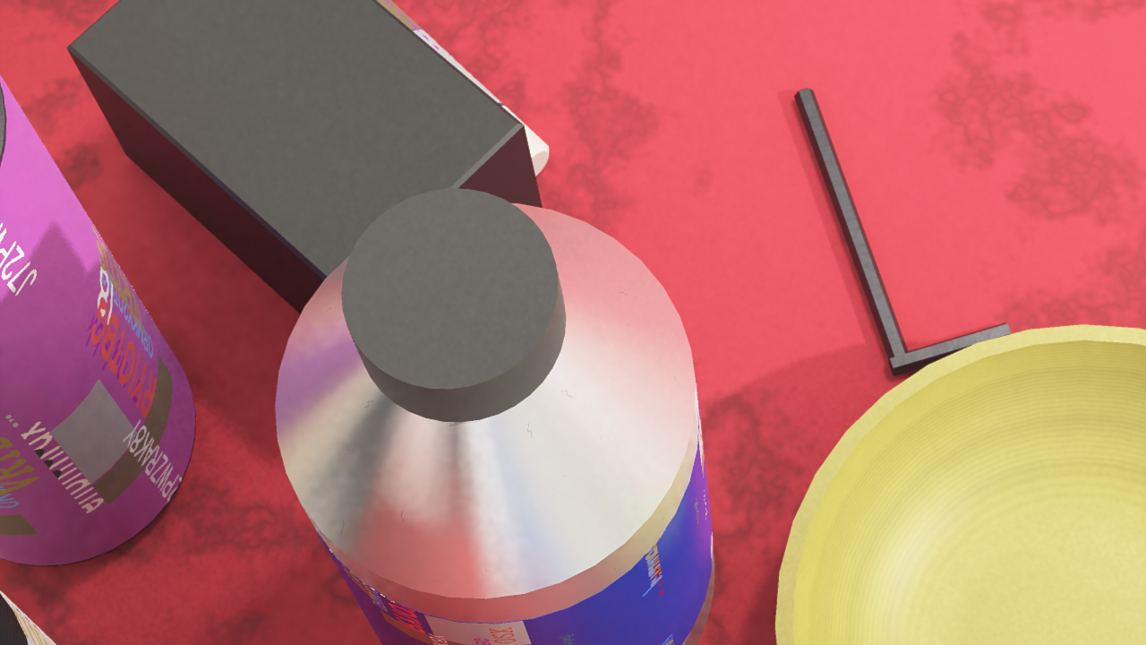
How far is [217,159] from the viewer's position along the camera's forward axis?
45.3 cm

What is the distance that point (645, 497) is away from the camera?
0.37 metres

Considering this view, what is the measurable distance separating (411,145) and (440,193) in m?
0.10

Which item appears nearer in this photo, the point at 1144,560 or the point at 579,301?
the point at 579,301

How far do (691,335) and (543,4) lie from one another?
0.08m

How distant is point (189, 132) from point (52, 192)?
0.231ft

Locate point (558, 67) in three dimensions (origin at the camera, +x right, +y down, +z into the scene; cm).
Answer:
(-0.3, -5.2, 50.8)

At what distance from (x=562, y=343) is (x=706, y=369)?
13.1 cm

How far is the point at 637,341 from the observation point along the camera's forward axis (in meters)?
0.37

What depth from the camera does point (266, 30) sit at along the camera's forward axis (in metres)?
0.46

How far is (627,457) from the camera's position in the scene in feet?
1.20

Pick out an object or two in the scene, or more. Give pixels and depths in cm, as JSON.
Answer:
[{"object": "block", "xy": [295, 123], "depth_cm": 45.5}, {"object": "bottle", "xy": [500, 432], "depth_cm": 35.3}]

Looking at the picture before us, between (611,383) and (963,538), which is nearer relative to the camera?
(611,383)

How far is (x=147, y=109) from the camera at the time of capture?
0.46 m

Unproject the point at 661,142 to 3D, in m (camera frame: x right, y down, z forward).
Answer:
(0.018, -0.036, 0.500)

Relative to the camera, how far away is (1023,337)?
0.45 m

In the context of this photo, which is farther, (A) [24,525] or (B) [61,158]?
(B) [61,158]

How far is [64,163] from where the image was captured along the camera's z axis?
0.51 m
